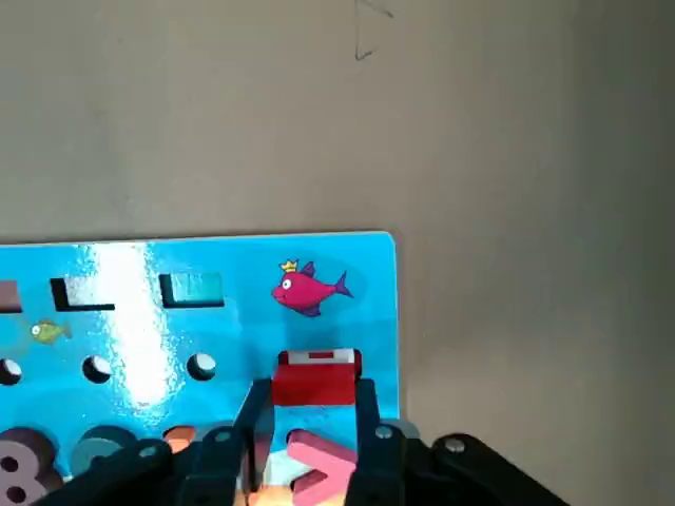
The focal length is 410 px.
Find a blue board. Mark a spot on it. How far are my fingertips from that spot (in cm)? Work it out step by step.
Where the fingertips would meet: at (316, 397), depth ≈ 15.6 cm
Blue board: at (212, 306), depth ≈ 16.8 cm
Ahead = object depth - fingertip depth = 16.8 - 15.6 = 1.2 cm
Right of the fingertips ≈ -4.3 cm
Down from the fingertips ≈ -3.3 cm
Total distance = √(ahead² + right² + down²) = √(1.2² + (-4.3)² + (-3.3)²) = 5.6 cm
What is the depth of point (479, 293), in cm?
16.5
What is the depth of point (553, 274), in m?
0.16
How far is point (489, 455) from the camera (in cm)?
9.7
